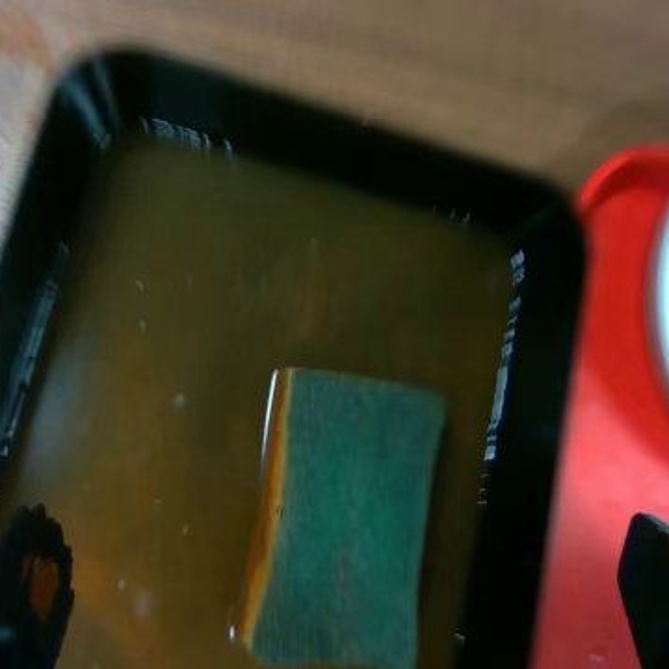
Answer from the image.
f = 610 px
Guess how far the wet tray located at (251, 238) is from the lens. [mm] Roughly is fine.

224 millimeters

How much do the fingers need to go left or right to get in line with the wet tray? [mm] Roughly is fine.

34 millimeters left

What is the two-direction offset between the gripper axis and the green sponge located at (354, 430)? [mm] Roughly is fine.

3 millimeters right, 41 millimeters down

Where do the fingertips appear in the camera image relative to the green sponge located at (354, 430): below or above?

below

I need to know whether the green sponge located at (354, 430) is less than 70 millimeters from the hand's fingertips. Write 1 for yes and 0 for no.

0

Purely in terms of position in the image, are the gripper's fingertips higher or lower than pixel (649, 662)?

higher

